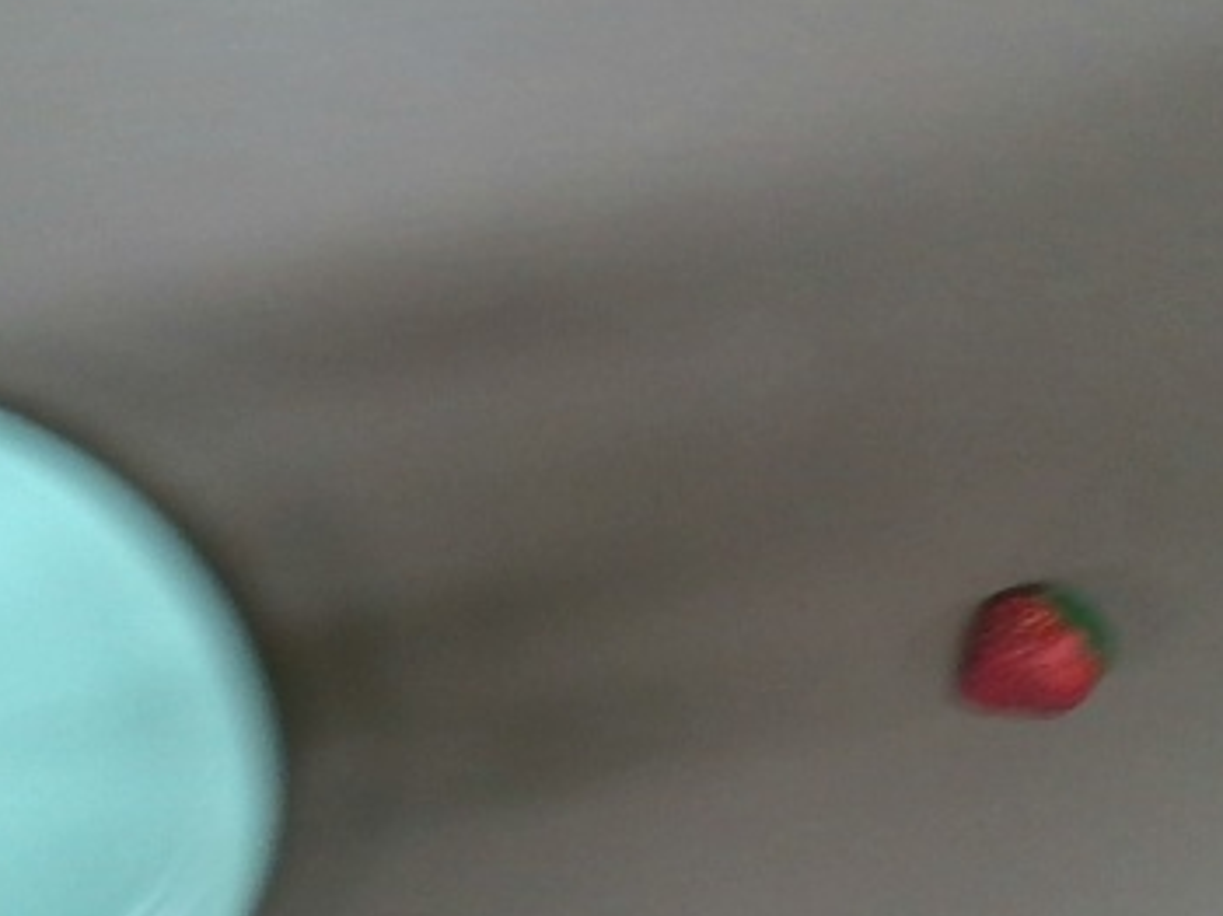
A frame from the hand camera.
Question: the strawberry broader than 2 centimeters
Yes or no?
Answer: yes

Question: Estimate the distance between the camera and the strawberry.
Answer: Roughly 34.4 centimeters.

